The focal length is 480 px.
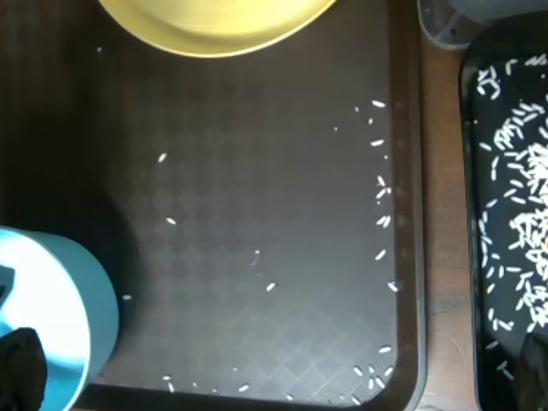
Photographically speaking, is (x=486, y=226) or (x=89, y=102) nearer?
(x=486, y=226)

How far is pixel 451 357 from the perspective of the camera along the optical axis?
0.25m

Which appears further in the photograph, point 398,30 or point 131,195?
point 131,195

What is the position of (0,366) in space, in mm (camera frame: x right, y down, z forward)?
(-46, 27, 81)

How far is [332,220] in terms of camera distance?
260mm

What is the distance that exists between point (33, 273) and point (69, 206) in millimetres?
49

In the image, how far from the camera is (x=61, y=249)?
27.6 centimetres

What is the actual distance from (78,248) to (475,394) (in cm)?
23.9

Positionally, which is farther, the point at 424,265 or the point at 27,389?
the point at 424,265

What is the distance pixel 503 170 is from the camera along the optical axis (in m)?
0.23

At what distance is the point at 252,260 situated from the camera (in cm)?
27.5

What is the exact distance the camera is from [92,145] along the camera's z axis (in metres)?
0.30

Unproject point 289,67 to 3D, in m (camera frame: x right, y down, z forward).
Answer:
(0.008, -0.076, 0.261)

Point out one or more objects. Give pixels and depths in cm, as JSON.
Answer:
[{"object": "black tray", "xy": [500, 379], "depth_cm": 24.2}]

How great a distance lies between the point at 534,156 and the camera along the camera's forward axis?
9.08 inches

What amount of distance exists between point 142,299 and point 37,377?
209 mm

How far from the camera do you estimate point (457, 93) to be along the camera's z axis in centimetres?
23.8

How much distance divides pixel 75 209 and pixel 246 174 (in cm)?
11.9
